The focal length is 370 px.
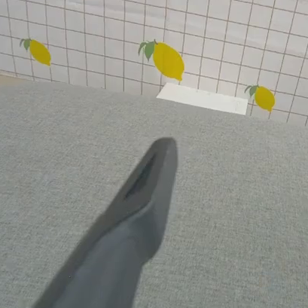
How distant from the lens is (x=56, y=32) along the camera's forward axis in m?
0.97

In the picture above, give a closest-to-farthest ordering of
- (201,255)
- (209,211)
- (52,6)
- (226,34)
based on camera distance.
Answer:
1. (201,255)
2. (209,211)
3. (226,34)
4. (52,6)

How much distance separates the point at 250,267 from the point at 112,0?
791 mm

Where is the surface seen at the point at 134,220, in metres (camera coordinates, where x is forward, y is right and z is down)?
(0.087, -0.004, 0.015)

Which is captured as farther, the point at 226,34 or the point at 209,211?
the point at 226,34

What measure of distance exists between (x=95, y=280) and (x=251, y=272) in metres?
0.18

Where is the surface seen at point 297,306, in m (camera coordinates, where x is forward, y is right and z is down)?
(0.216, 0.086, 0.093)

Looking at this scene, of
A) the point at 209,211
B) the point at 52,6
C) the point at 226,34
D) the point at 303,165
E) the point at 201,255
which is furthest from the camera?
the point at 52,6

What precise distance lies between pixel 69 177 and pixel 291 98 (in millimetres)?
713

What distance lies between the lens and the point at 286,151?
35.4cm

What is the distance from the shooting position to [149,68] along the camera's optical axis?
95.0 centimetres

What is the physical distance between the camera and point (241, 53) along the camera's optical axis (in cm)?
85.3

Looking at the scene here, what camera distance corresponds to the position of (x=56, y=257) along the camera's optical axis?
0.25 metres

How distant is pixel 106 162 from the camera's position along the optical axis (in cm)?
33.1

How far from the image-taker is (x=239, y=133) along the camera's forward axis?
38.1 cm

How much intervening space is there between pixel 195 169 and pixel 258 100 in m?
0.65

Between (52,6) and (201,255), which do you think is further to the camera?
(52,6)

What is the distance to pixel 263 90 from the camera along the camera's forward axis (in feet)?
2.91

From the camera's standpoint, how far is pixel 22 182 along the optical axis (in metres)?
0.31

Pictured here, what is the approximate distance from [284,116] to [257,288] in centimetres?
75.1

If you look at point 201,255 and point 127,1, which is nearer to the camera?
point 201,255

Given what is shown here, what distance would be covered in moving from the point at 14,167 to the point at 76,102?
12.5 centimetres

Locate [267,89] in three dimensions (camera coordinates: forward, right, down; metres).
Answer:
(0.882, 0.281, -0.163)
